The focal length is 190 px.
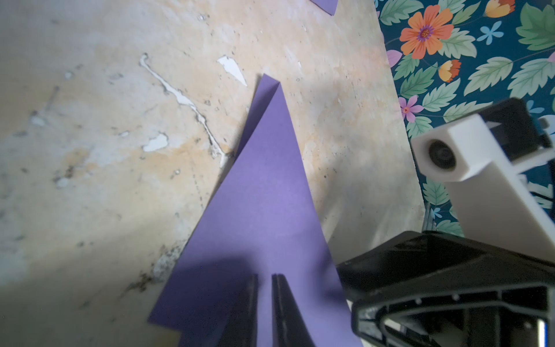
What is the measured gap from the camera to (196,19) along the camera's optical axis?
10.8 cm

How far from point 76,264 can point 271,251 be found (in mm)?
78

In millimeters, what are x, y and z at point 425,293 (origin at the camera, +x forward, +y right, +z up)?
(85, 69, -49)

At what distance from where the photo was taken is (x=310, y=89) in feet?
0.597

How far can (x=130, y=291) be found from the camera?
70mm

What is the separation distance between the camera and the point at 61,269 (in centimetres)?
6.0

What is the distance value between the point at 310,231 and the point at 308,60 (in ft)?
0.498

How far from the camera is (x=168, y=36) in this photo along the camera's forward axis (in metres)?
0.095

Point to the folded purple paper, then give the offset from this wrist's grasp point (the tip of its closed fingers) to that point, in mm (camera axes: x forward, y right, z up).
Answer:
[263, 185], offset (19, -3, 44)

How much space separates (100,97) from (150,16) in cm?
4.7

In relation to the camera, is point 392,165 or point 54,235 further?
point 392,165

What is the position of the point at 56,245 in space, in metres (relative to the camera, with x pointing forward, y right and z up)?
(0.060, -0.066, -0.021)

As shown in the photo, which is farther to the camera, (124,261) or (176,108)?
(176,108)

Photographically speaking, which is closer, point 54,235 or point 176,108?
point 54,235

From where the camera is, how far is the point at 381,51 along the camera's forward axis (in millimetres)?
406

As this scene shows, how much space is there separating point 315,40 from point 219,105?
0.517 feet

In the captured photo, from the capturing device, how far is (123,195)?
0.073 meters

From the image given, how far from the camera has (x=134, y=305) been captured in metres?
0.070
